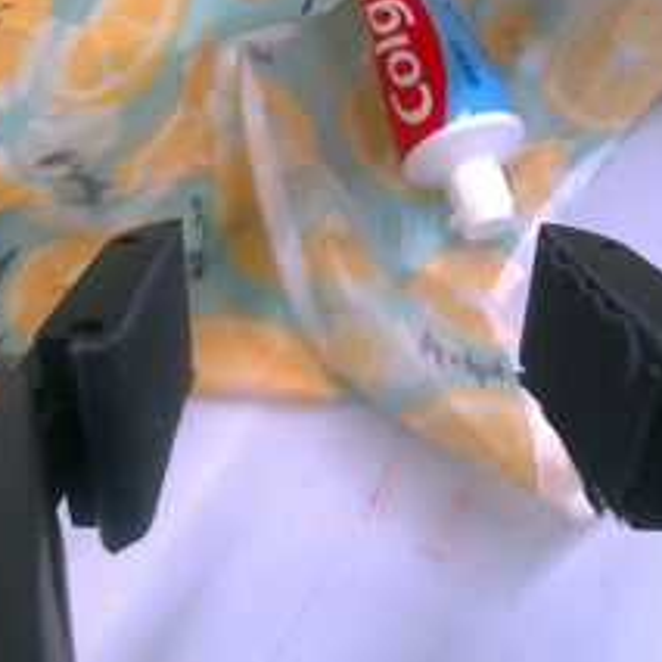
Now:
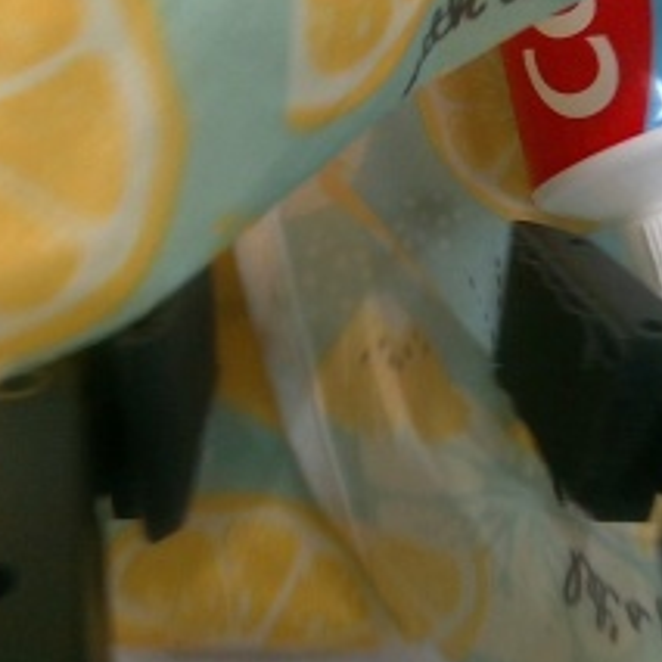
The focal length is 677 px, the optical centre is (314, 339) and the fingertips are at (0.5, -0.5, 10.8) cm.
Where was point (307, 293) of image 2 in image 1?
[296, 211]
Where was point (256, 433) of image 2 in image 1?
[263, 285]
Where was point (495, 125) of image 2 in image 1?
[386, 138]
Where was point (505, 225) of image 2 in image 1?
[393, 195]
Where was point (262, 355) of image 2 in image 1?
[270, 243]
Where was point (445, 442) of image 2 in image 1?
[366, 286]
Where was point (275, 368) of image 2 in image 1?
[277, 249]
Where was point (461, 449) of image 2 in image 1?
[374, 288]
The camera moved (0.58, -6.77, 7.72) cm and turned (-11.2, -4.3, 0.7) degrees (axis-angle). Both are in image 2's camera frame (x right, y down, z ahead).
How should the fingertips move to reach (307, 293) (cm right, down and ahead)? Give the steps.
Match in image 1: (296, 211)
Lens distortion: small
With the camera's turn undone = (296, 211) rotated by (11.2, 4.3, -0.7) degrees = (345, 66)
Disparity in y = 66 - 293 = -227 px
Pixels from centre = 66 - 339 = -273 px
Depth = (focal length * move down - pixels from centre * move ahead) / disparity = (677 * (-6.77) - (-273) * 7.72) / (-227) = (-4583.29 - (-2107.56)) / (-227) = -2475.73 / (-227) = 10.9 cm
Right of the camera = (x - centre x) * depth / focal length = (307 - 314) * 10.9 / 677 = -0.1 cm
Down from the camera = (y - centre y) * depth / focal length = (293 - 339) * 10.9 / 677 = -0.7 cm
From the fingertips = (right, down, depth) - fingertips = (-0.1, -0.7, 10.9) - (0.5, -0.5, 10.8) = (-0.6, -0.2, 0.1) cm
Between the fingers? yes
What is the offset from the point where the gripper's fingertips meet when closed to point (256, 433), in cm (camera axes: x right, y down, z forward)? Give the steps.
Match in image 1: (263, 285)
Lens distortion: small
With the camera's turn undone = (263, 285) rotated by (11.2, 4.3, -0.7) degrees = (312, 149)
Disparity in y = 149 - 433 = -284 px
Pixels from centre = 149 - 339 = -190 px
Depth = (focal length * move down - pixels from centre * move ahead) / disparity = (677 * (-6.77) - (-190) * 7.72) / (-284) = (-4583.29 - (-1466.8)) / (-284) = -3116.49 / (-284) = 11.0 cm
Right of the camera = (x - centre x) * depth / focal length = (256 - 314) * 11.0 / 677 = -0.9 cm
Down from the camera = (y - centre y) * depth / focal length = (433 - 339) * 11.0 / 677 = 1.5 cm
From the fingertips = (right, down, depth) - fingertips = (-0.9, 1.5, 11.0) - (0.5, -0.5, 10.8) = (-1.4, 2.0, 0.2) cm
Between the fingers? no
